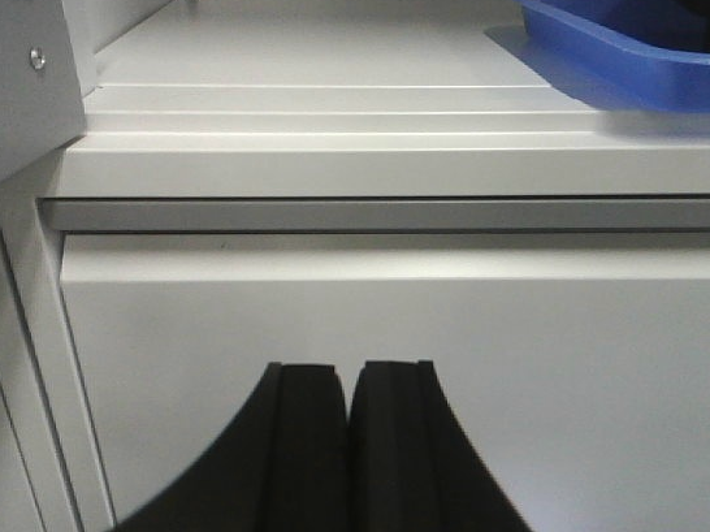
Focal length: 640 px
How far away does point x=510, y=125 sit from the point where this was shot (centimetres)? 33.1 cm.
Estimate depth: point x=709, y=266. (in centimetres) Maybe 35.2 cm.
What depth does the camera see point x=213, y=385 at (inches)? It's 14.9 in away.
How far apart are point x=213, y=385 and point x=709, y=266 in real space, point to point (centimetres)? Roughly 28.5 cm in a straight line.
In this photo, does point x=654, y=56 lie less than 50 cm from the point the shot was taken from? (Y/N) Y
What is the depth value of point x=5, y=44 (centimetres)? Depth: 24.8 cm.
